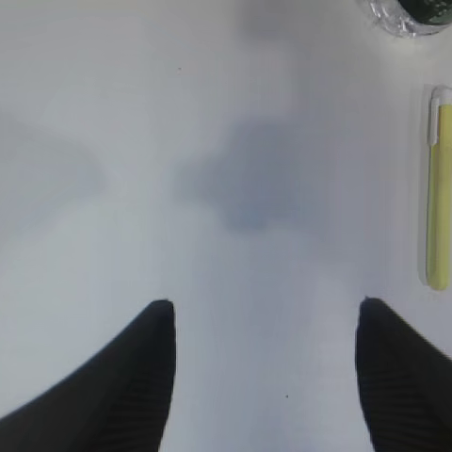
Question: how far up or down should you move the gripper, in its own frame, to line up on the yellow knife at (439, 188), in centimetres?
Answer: down 2.0

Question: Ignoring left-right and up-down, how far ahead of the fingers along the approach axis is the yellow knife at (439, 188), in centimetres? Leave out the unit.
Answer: 18.1

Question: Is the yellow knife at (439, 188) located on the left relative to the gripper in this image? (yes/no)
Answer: no

